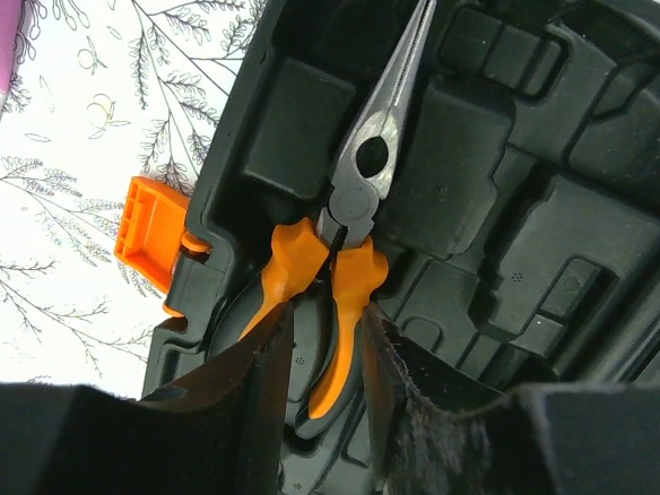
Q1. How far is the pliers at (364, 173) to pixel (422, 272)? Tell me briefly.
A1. I get 4.7 centimetres.

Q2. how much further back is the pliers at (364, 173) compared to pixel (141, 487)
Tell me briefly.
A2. Estimated 9.7 centimetres.

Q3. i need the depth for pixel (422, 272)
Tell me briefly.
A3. It's 16.1 centimetres away.

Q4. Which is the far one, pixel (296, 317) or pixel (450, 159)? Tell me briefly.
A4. I think pixel (296, 317).

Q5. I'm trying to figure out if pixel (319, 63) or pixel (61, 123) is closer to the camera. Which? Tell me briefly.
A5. pixel (319, 63)

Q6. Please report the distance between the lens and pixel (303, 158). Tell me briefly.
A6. Close to 14.0 centimetres.

